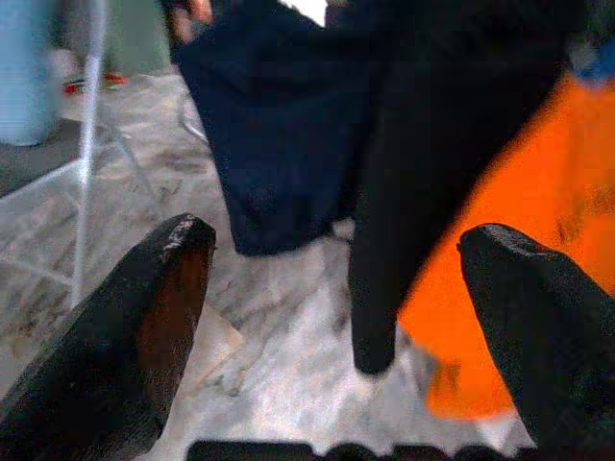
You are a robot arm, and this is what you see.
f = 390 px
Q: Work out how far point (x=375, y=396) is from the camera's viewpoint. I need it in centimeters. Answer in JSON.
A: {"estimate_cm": 80.8}
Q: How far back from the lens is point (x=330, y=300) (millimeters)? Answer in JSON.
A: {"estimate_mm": 998}
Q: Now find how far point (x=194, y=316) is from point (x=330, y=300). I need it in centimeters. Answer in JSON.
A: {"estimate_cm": 92.7}
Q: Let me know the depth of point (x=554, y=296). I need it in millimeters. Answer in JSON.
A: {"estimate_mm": 67}
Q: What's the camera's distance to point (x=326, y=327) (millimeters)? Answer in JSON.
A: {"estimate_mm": 934}
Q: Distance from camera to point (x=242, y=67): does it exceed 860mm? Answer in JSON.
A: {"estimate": false}
